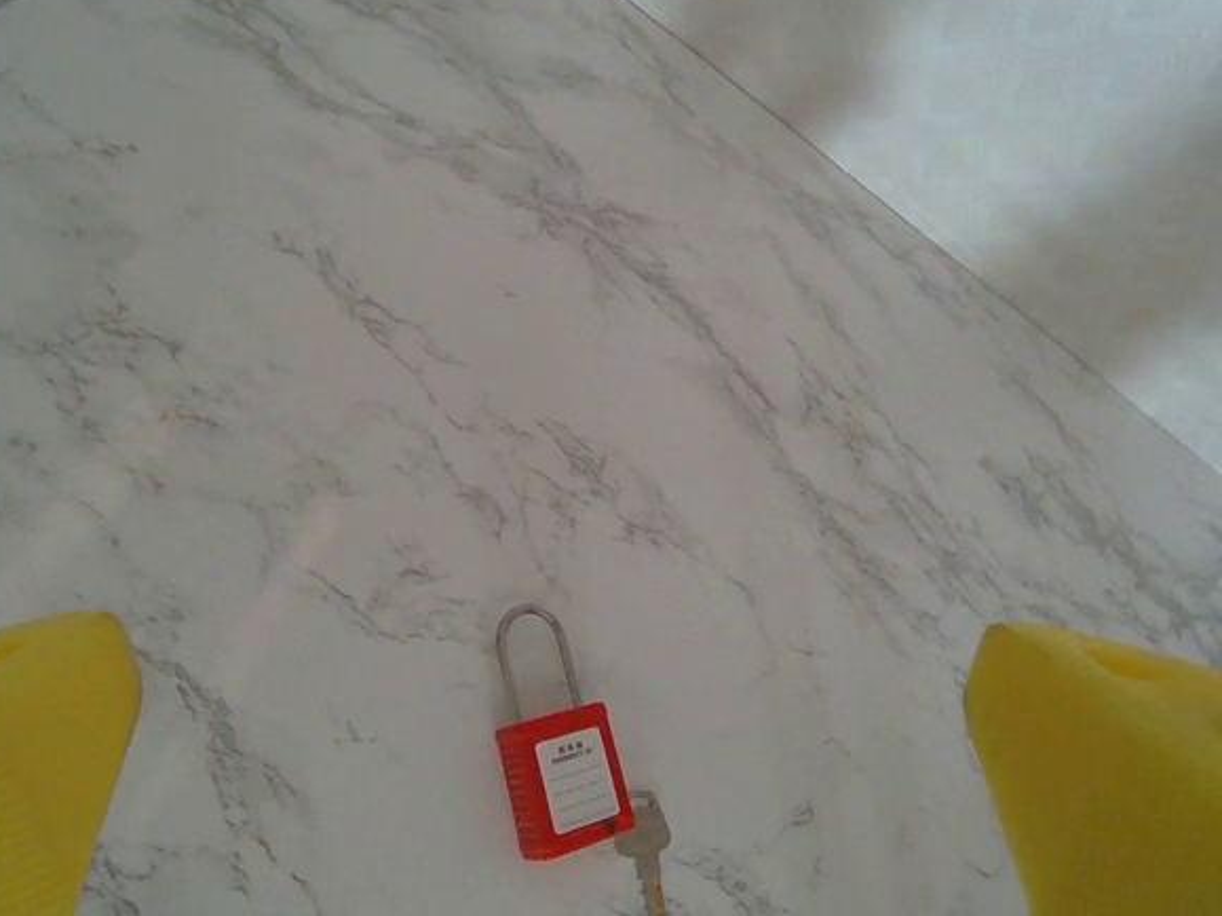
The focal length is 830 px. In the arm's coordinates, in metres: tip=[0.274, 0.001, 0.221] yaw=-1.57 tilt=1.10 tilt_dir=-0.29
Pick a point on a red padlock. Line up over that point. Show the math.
Red padlock: at (562, 767)
Where the gripper would land: (233, 783)
Offset right in the image ≈ 0.107 m
Offset up in the image ≈ 0.009 m
Image right, in the arm's axes = (cos(yaw), sin(yaw)) = (cos(-1.57), sin(-1.57)) = (0.001, -1.000)
Image up, in the arm's axes = (-sin(yaw), cos(yaw)) = (1.000, 0.001)
Move = offset right · image right + offset up · image up = 0.107 · (0.001, -1.000) + 0.009 · (1.000, 0.001) = (0.009, -0.107) m
Goal = tip + move = (0.274, 0.001) + (0.009, -0.107) = (0.283, -0.106) m
Length of the move = √(0.009² + (-0.107)²) = 0.107 m
Lined up before the move (within 0.02 m)? 0.107 ≥ 0.02, so no
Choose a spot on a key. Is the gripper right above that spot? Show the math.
Key: at (646, 841)
Where the gripper would land: (233, 783)
Offset right in the image ≈ 0.154 m
Offset up in the image ≈ -0.013 m
Image right, in the arm's axes = (cos(yaw), sin(yaw)) = (cos(-1.57), sin(-1.57)) = (0.001, -1.000)
Image up, in the arm's axes = (-sin(yaw), cos(yaw)) = (1.000, 0.001)
Move = offset right · image right + offset up · image up = 0.154 · (0.001, -1.000) + (-0.013) · (1.000, 0.001) = (-0.013, -0.154) m
Goal = tip + move = (0.274, 0.001) + (-0.013, -0.154) = (0.261, -0.153) m
Length of the move = √((-0.013)² + (-0.154)²) = 0.155 m
Lined up (within 0.02 m)? 0.155 ≥ 0.02, so no
